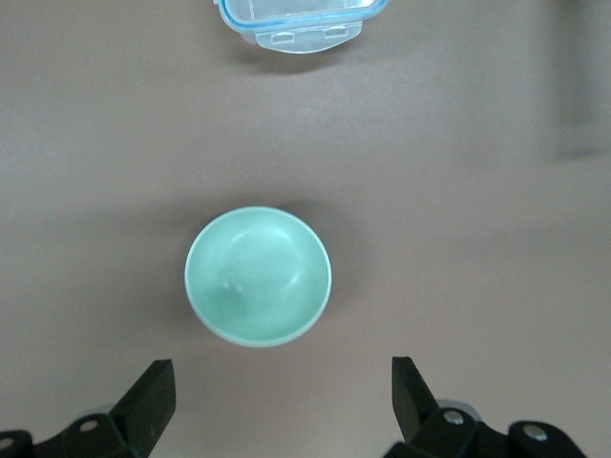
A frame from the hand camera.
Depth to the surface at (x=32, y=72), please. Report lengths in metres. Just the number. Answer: 0.336
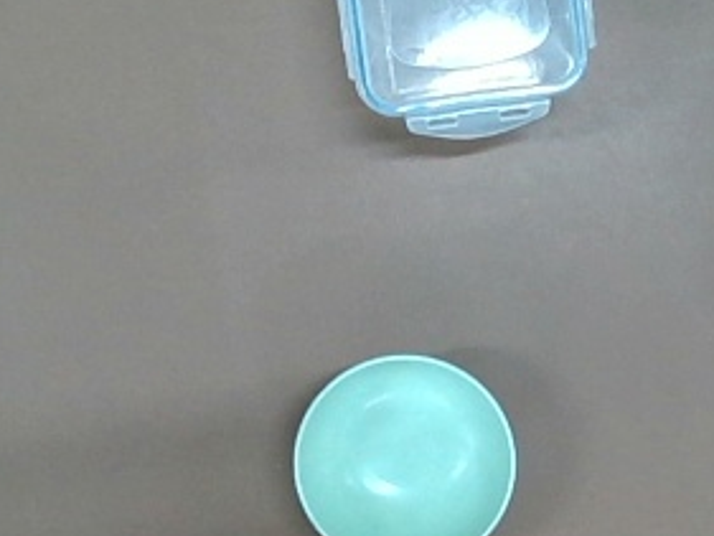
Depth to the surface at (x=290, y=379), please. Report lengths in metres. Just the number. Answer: 0.637
